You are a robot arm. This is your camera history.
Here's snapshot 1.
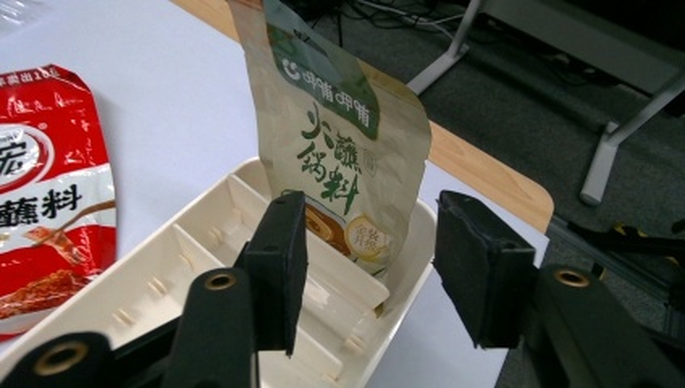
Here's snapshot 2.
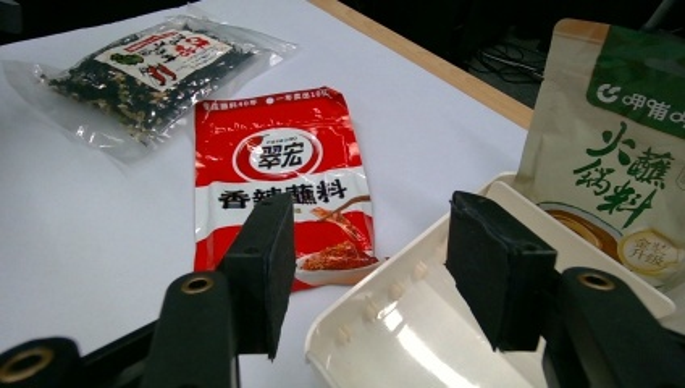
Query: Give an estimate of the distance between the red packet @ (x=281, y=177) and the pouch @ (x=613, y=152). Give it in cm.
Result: 25.2
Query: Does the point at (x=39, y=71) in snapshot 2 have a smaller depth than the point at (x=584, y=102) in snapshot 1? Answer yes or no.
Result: Yes
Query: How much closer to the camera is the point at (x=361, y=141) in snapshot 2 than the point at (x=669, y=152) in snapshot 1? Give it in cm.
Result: 116.0
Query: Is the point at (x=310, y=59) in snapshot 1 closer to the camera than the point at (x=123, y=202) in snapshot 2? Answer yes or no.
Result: Yes
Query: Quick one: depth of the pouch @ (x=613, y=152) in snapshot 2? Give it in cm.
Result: 22.0
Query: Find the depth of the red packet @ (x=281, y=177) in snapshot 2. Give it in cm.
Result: 32.9
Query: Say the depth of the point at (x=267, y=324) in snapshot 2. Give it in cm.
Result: 7.2
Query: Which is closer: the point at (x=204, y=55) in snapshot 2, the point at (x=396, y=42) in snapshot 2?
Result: point at (x=204, y=55) in snapshot 2
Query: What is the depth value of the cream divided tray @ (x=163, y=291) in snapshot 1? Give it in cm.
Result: 23.2
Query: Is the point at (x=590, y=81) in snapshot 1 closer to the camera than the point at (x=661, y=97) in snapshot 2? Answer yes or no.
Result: No
